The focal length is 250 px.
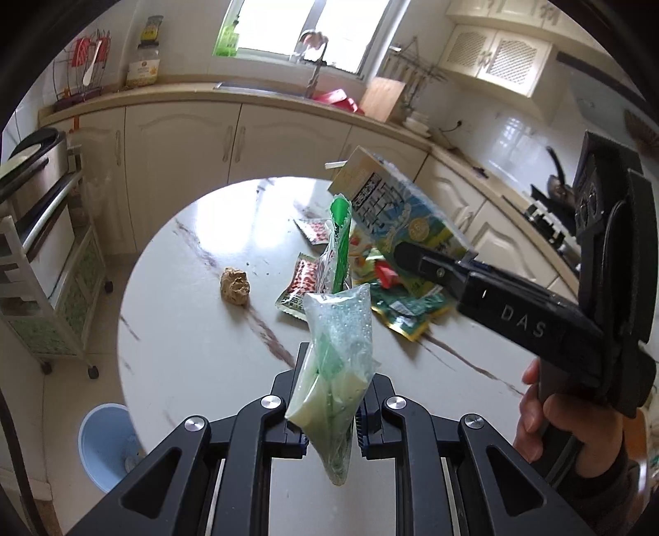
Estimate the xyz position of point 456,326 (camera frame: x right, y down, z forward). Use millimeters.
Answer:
(176, 55, 349)

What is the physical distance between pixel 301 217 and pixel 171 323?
0.26 m

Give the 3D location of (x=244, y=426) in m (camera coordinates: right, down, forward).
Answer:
(-0.026, 0.040, 0.067)

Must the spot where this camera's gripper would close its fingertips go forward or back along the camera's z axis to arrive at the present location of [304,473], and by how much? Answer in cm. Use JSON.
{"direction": "forward", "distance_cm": 4.1}

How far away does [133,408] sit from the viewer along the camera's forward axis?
0.499ft

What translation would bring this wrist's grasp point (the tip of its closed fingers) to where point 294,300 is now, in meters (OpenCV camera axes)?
(-0.041, -0.021, 0.156)

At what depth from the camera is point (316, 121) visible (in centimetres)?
83.8

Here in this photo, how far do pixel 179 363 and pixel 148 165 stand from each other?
0.89 metres

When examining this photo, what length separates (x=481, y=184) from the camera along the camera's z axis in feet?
2.91

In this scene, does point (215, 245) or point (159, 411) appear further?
point (215, 245)

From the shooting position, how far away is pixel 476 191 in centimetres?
92.5

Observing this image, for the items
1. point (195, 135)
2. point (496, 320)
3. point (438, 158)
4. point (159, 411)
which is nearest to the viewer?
point (496, 320)

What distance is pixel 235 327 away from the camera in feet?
0.80

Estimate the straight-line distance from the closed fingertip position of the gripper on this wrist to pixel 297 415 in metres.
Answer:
0.06

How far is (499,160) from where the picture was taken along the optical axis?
4.278ft

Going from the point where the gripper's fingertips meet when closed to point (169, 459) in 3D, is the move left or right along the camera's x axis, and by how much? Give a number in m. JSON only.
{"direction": "left", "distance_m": 0.045}

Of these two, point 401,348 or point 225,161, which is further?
point 225,161

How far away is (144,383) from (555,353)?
28.8 cm

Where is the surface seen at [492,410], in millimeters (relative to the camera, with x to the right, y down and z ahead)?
(201, 155, 264)

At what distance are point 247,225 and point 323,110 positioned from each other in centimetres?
72.2

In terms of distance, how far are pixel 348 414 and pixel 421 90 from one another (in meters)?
1.92

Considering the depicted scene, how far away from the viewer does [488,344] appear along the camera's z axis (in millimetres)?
348

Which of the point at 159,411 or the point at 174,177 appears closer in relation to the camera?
the point at 159,411

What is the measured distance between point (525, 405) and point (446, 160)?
1.17 m

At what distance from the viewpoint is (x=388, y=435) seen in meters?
0.07

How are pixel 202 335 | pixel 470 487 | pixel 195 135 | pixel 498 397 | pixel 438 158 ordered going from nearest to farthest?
pixel 470 487, pixel 202 335, pixel 498 397, pixel 195 135, pixel 438 158

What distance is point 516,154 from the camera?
3.887 ft
